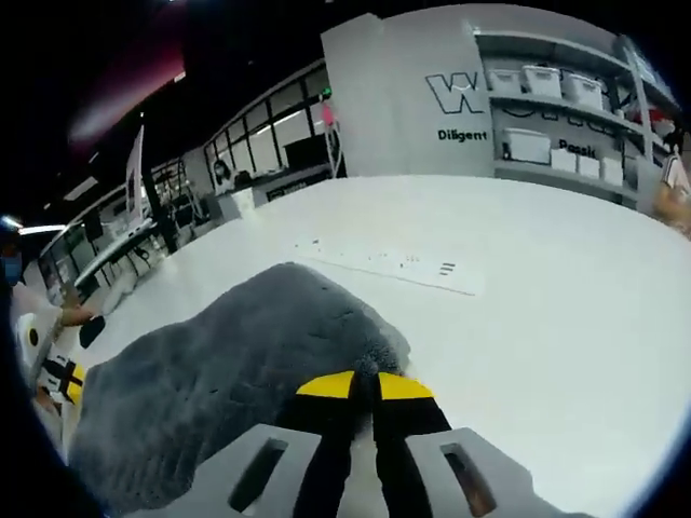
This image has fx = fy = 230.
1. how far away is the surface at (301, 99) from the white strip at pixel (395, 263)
It comes to 4.07 metres.
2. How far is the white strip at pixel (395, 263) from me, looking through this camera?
Close to 0.26 metres.
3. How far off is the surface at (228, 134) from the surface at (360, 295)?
Roughly 6.32 metres in a straight line.
